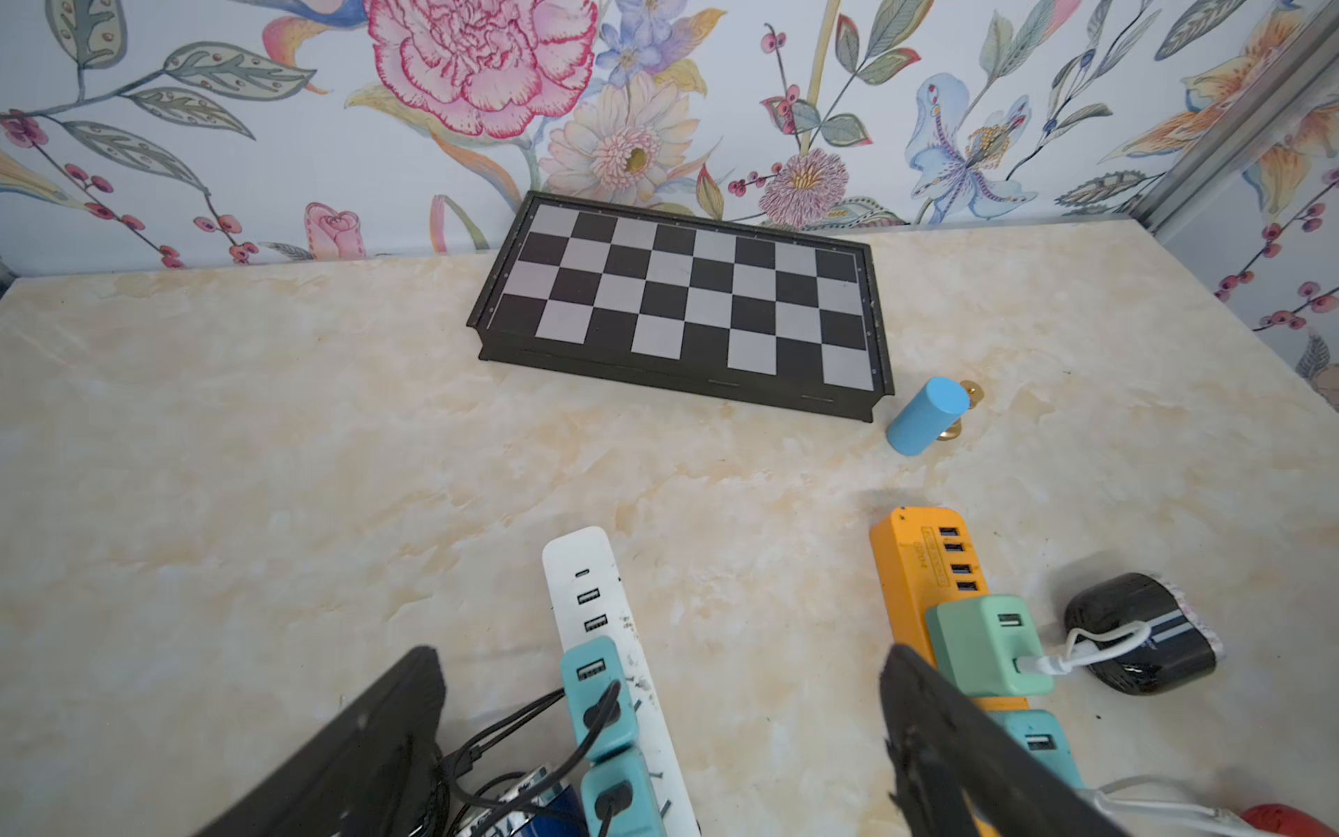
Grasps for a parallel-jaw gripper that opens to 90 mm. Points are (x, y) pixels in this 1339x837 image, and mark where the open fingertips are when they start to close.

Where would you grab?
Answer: [[894, 397], [954, 446]]

